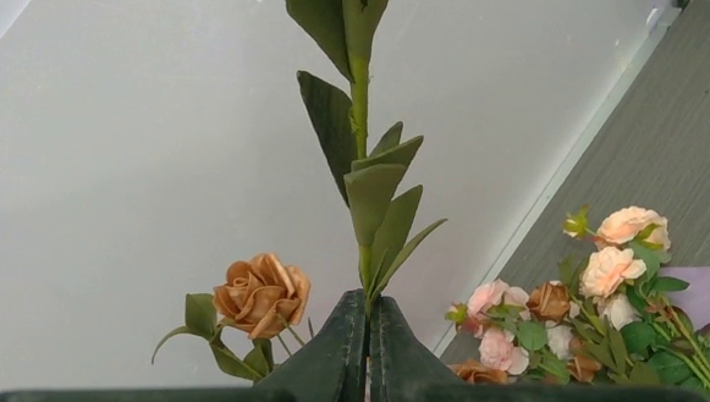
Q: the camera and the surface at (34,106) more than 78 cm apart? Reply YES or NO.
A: NO
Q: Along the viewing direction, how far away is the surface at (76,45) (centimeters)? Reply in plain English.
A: In camera coordinates, the surface at (76,45) has a depth of 41.3 cm.
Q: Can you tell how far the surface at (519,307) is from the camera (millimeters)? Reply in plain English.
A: Seen from the camera, the surface at (519,307) lies at a depth of 616 mm.
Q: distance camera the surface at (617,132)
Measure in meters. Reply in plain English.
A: Measured from the camera, the surface at (617,132) is 0.704 m away.
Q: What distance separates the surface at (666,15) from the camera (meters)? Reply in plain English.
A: The surface at (666,15) lies at roughly 0.759 m from the camera.
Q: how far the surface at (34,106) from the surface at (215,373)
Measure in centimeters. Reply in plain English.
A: Taking depth into account, the surface at (34,106) and the surface at (215,373) are 30.8 cm apart.
